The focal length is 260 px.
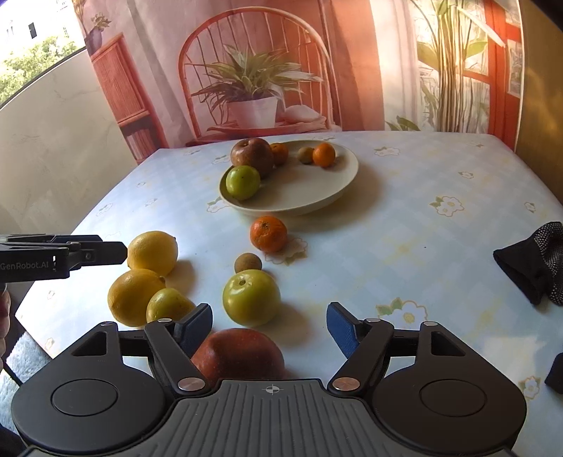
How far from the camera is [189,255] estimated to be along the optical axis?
12.17 inches

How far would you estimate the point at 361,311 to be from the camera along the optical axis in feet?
0.674

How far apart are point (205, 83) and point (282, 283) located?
1.995 ft

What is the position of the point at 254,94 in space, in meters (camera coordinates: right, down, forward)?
(-0.038, -0.381, 0.582)

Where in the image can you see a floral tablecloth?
(405, 225)

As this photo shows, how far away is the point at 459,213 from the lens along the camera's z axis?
0.251 meters

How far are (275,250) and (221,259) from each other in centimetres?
6.4

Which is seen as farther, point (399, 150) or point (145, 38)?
point (145, 38)

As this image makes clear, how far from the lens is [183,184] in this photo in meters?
0.458

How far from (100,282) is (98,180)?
885mm

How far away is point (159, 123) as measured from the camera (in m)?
0.713

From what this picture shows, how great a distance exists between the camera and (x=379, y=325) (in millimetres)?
91

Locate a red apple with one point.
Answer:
[239, 352]

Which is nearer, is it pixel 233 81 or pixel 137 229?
pixel 137 229

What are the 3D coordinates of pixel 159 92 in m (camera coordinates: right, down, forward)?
(-0.327, -0.454, 0.631)

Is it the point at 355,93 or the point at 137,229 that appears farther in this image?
the point at 355,93

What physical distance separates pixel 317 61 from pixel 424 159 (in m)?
0.340

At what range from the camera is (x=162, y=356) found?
6.7cm

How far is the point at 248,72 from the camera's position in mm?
543
